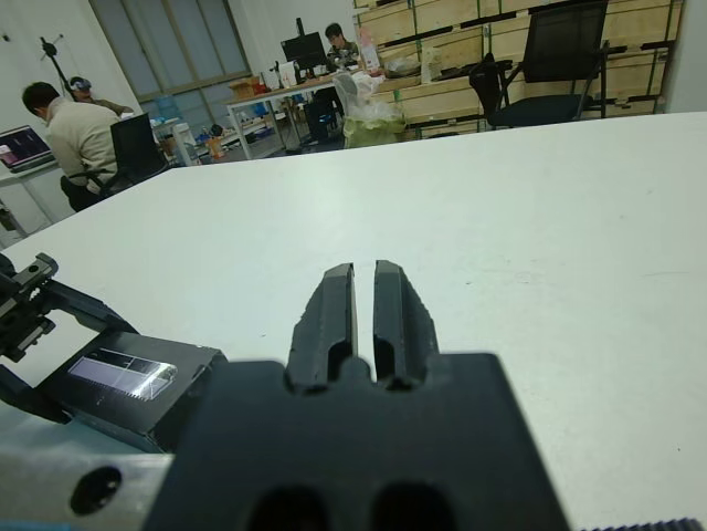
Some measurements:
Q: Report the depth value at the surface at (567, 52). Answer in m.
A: Maybe 1.684 metres.
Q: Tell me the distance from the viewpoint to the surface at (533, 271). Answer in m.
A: About 0.236 metres.
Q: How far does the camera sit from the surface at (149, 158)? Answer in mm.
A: I'd say 2100 millimetres.
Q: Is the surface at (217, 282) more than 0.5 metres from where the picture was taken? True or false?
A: false
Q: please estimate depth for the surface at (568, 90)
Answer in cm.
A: 189.1 centimetres from the camera.
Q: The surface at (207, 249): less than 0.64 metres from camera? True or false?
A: true
